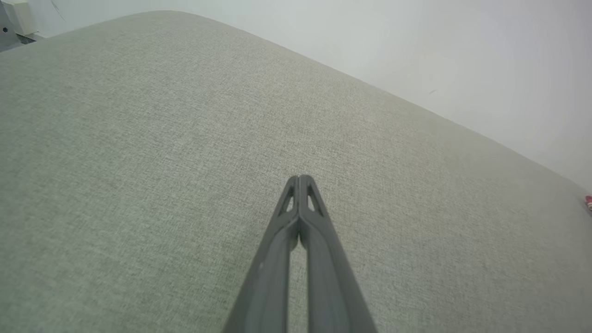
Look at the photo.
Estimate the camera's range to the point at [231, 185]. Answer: approximately 16.5 cm
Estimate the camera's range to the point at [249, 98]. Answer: approximately 23.5 cm
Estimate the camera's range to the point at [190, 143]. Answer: approximately 17.7 cm
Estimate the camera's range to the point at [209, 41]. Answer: approximately 30.9 cm
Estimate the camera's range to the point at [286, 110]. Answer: approximately 24.0 cm
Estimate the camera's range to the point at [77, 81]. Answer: approximately 18.8 cm
